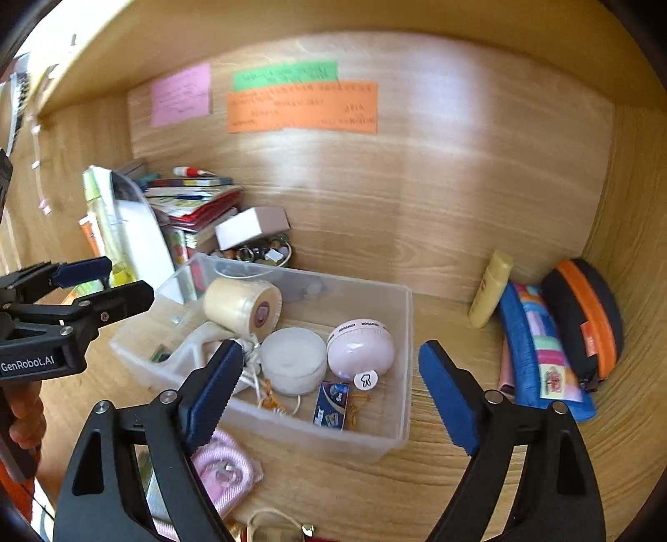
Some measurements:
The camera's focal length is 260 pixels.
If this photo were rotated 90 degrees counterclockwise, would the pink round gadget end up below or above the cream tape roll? Above
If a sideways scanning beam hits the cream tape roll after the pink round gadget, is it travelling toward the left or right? Left
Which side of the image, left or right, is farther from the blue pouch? Left
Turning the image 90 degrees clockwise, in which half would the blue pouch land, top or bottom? Bottom
